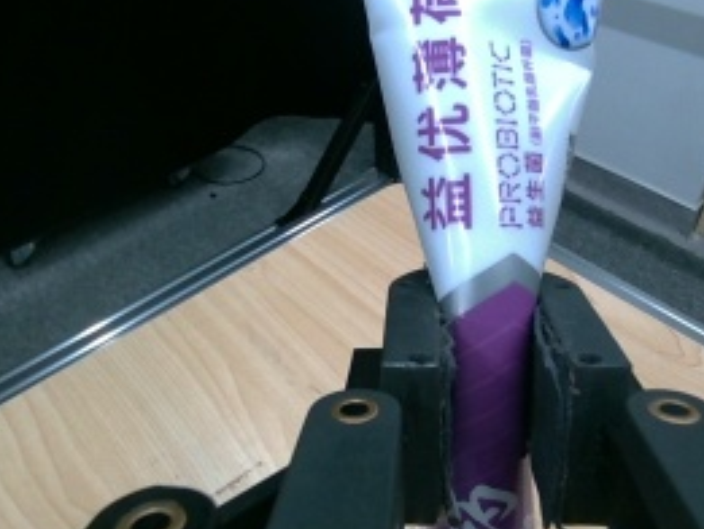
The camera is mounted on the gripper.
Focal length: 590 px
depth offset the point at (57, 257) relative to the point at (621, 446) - 1.402 m.
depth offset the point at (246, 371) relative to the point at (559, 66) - 0.307 m.
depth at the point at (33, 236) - 1.404 m.
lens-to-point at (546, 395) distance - 0.079 m.
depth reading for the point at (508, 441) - 0.088 m.
